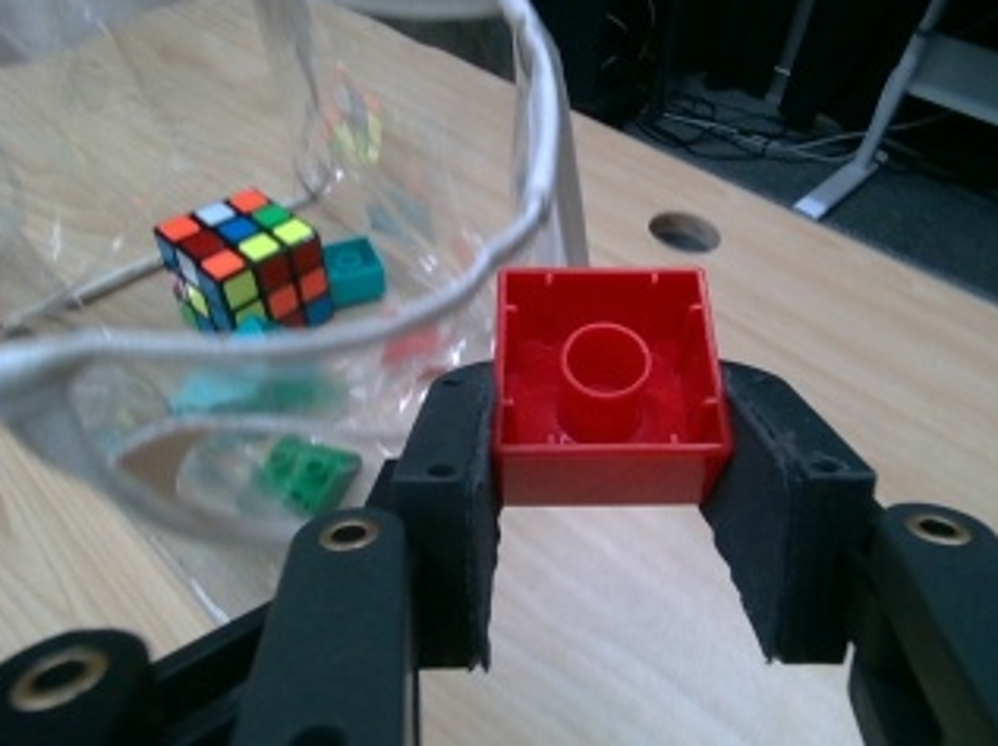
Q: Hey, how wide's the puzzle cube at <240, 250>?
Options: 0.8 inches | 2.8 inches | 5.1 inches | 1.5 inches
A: 2.8 inches
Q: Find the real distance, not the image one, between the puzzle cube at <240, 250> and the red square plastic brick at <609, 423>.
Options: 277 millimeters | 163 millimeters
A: 277 millimeters
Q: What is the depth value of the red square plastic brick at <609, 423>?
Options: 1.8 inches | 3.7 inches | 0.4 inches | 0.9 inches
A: 3.7 inches
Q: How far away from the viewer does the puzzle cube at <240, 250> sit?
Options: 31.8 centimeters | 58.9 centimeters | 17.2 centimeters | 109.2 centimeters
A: 31.8 centimeters
